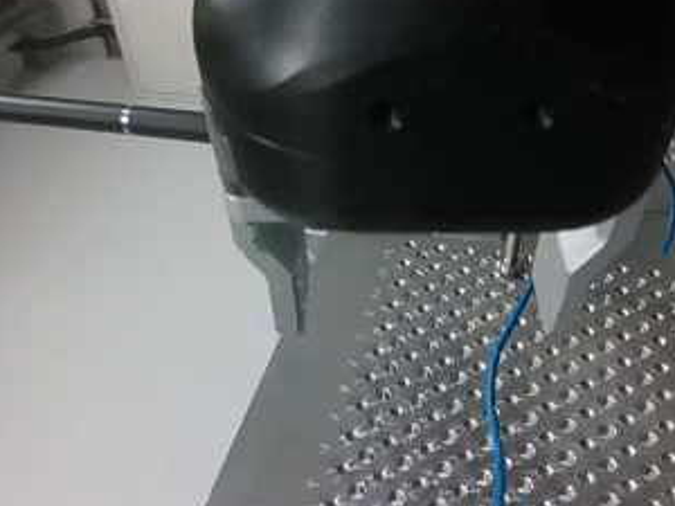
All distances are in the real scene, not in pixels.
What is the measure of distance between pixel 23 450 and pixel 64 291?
410mm

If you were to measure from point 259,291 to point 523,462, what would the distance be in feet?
3.905

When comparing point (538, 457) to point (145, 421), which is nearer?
point (538, 457)

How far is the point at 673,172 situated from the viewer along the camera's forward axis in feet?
1.700

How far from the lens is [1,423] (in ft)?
4.231

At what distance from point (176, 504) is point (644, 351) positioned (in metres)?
0.951

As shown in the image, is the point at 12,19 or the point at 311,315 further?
the point at 12,19

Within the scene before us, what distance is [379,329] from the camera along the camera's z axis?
0.423 m

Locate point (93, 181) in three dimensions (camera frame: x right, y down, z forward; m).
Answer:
(-0.643, -0.189, 1.853)

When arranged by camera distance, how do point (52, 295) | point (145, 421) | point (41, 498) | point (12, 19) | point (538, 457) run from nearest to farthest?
point (538, 457) < point (41, 498) < point (145, 421) < point (52, 295) < point (12, 19)

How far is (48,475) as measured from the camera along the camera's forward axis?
120.0 cm

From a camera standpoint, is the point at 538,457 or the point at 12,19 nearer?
the point at 538,457

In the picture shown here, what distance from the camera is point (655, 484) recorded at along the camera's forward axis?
329 mm

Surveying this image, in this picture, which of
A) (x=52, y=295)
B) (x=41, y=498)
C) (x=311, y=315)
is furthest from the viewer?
(x=52, y=295)

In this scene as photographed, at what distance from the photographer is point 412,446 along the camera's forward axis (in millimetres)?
358

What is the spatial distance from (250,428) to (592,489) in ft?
0.592

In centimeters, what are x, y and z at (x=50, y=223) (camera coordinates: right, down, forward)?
(-70.5, -7.1, 173.1)

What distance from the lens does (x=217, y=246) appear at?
1.621 metres

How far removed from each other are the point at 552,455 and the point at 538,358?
6.5 cm

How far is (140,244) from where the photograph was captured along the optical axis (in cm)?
165.1

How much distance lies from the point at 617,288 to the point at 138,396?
1.079 m

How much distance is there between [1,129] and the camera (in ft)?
6.858

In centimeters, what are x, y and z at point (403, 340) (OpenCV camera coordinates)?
(4.1, 5.4, 41.6)
